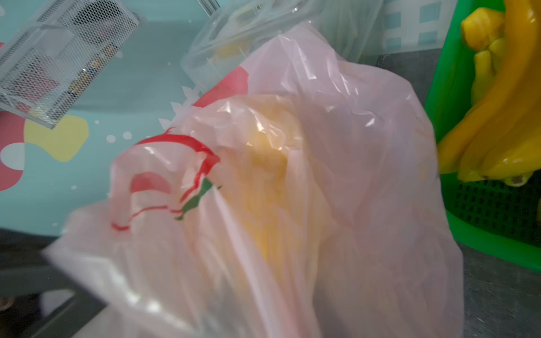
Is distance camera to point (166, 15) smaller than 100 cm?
Yes
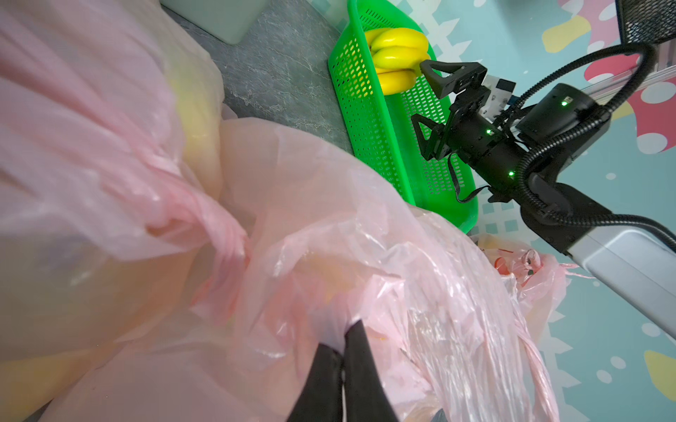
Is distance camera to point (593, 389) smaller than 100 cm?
Yes
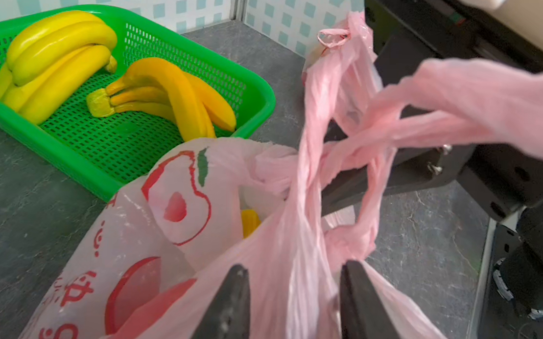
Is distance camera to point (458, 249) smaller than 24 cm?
No
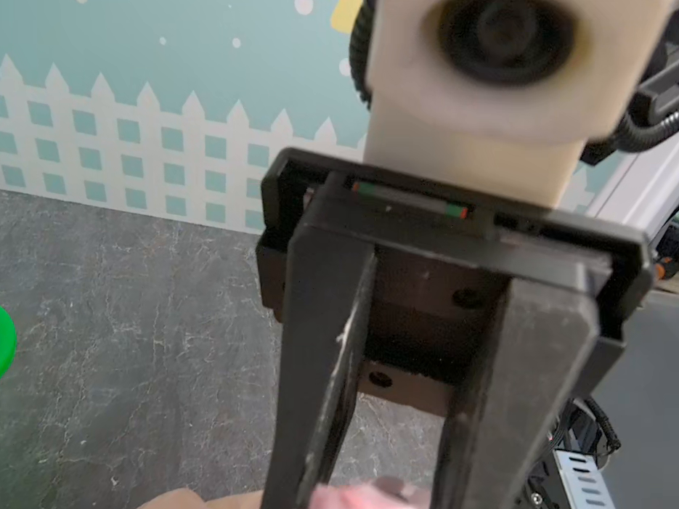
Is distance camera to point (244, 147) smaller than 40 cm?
No
